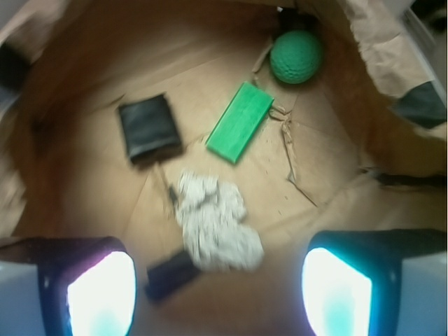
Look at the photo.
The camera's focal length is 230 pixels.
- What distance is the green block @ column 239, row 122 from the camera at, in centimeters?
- 18.8 centimeters
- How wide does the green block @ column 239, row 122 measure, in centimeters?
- 3.0 centimeters
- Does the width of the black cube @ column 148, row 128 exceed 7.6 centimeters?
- no
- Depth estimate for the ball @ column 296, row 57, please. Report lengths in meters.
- 0.174 meters
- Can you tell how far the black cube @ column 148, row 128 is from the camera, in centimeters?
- 17.4 centimeters
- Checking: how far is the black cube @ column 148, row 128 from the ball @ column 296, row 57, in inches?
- 5.0 inches
